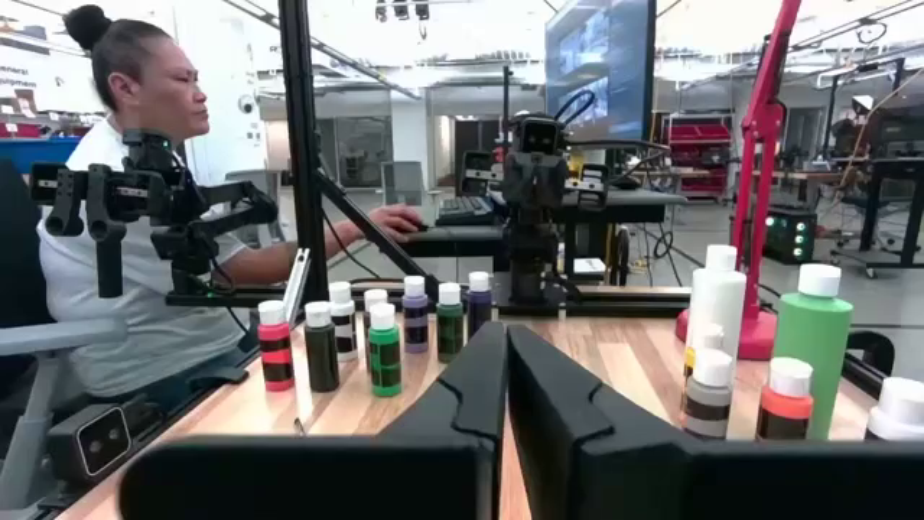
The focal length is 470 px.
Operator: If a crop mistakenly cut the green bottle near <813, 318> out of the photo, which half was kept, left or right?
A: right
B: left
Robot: B
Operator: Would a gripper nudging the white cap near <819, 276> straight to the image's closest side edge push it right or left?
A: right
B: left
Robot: A
